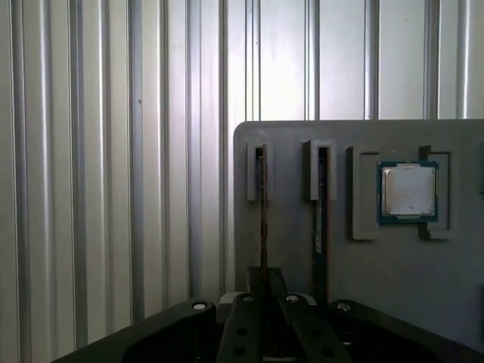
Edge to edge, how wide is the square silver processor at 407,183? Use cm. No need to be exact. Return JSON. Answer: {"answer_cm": 3}
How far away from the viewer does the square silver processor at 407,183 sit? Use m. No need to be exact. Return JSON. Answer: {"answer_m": 0.18}
